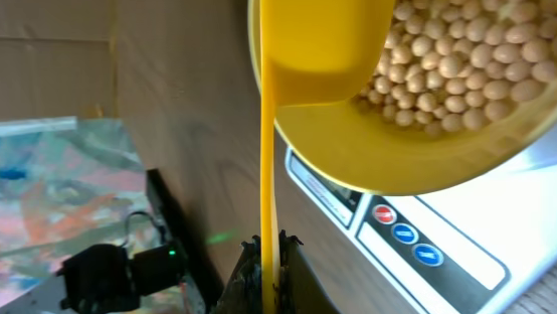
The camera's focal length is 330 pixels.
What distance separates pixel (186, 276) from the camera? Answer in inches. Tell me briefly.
About 18.2 inches from the camera.
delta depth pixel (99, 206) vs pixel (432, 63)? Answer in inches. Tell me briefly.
Close to 36.0 inches.
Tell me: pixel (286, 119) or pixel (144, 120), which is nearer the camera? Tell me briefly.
Looks like pixel (286, 119).
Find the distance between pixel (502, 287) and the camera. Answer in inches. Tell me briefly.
That's 5.4 inches.
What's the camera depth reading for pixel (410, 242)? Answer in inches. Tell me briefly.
Close to 6.7 inches.
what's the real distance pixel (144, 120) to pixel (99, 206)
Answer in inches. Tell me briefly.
Straight line: 21.6 inches.
